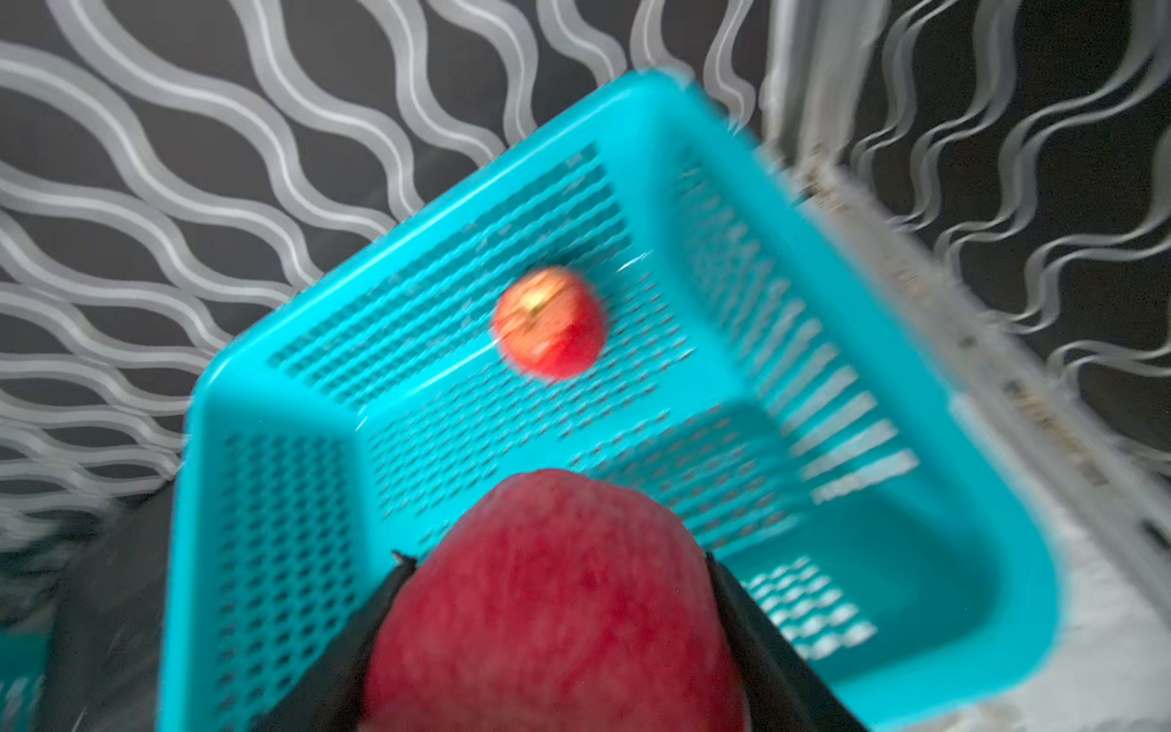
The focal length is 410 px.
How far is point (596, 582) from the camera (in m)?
0.06
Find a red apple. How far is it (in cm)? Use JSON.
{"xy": [551, 316], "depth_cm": 24.1}
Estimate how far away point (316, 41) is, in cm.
17.8
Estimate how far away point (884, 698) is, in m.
0.12
